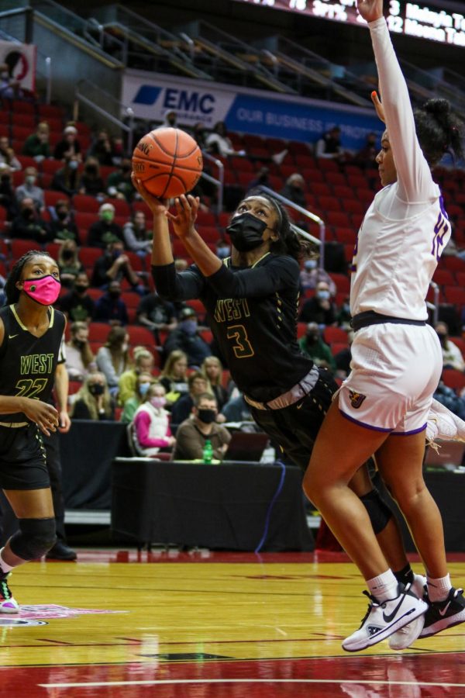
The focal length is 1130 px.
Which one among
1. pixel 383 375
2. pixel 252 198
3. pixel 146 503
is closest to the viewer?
pixel 383 375

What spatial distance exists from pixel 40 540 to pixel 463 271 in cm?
1587

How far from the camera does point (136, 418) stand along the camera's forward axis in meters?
10.3

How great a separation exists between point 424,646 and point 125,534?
210 inches

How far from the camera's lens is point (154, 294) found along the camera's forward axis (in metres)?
13.8

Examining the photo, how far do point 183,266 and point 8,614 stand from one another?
27.9 feet

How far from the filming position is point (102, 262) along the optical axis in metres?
14.1

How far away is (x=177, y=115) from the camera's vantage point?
2078 cm

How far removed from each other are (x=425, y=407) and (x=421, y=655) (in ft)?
2.97

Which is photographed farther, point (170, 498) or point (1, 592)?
point (170, 498)

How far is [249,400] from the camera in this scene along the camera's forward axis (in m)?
4.36

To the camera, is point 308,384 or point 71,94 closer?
point 308,384

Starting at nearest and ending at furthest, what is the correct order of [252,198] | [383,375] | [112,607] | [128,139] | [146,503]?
1. [383,375]
2. [252,198]
3. [112,607]
4. [146,503]
5. [128,139]

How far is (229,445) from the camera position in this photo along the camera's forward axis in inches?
393

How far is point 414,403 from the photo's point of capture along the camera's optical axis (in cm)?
388

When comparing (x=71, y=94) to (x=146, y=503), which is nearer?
(x=146, y=503)

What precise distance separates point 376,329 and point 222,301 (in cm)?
76

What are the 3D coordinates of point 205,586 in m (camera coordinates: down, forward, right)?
(1.42, 6.79, -0.16)

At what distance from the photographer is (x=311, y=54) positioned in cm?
2419

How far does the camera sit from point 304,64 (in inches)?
948

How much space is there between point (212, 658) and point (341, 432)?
0.90 metres

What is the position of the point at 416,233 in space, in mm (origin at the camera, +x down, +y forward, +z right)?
(-392, 3857, 627)

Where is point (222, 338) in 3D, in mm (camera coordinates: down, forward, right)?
(-40, 4367, -40)
